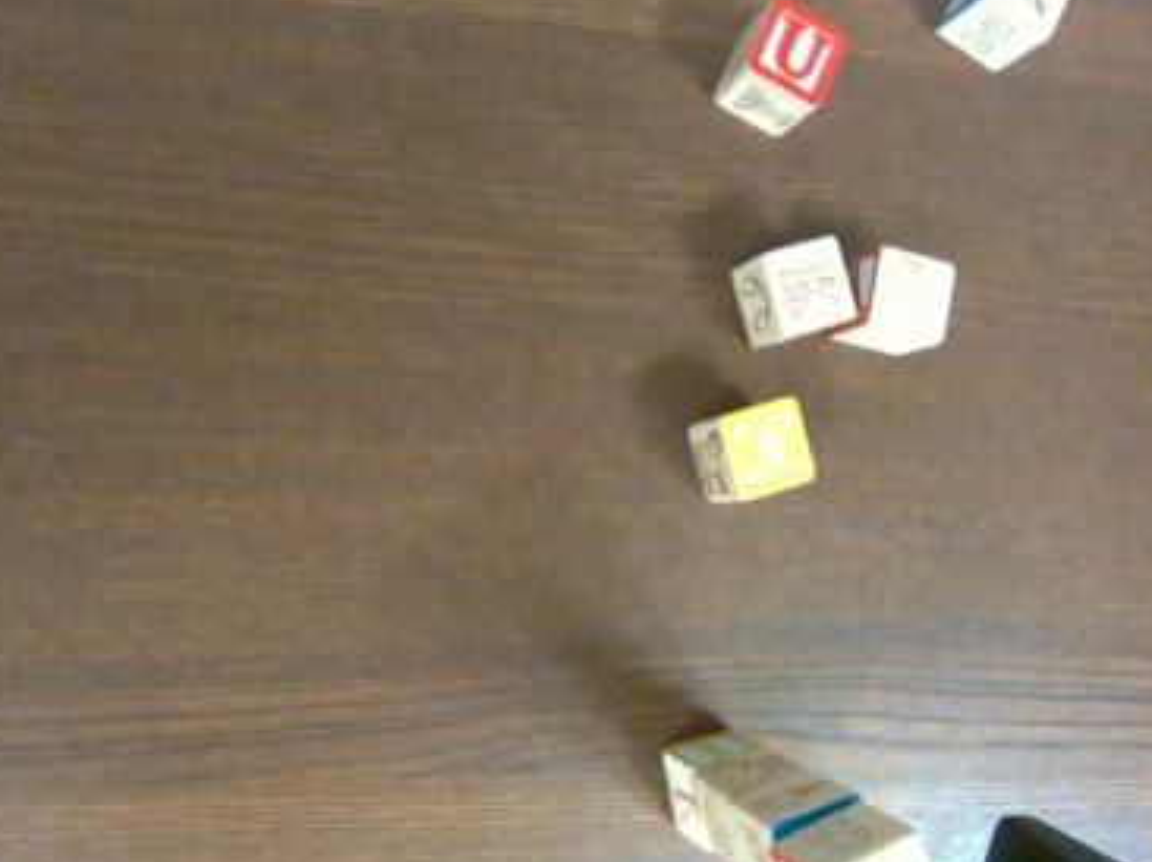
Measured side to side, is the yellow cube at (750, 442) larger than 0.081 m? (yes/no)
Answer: No.
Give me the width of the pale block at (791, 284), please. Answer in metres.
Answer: About 0.038 m.
